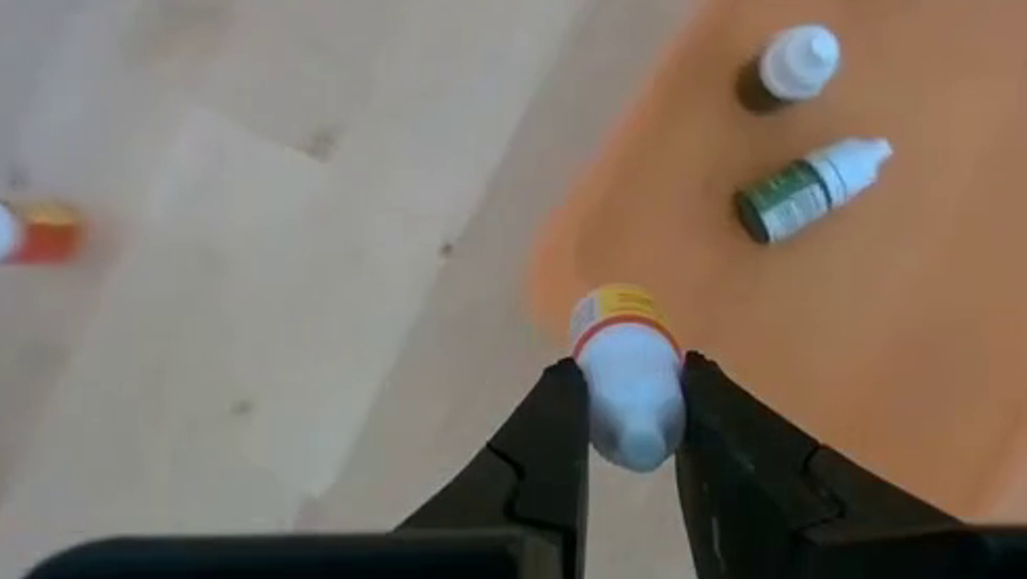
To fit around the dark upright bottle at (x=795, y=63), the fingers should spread 2.0cm.
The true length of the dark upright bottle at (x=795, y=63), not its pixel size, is 3.4cm.
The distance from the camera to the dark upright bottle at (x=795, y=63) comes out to 19.8cm.
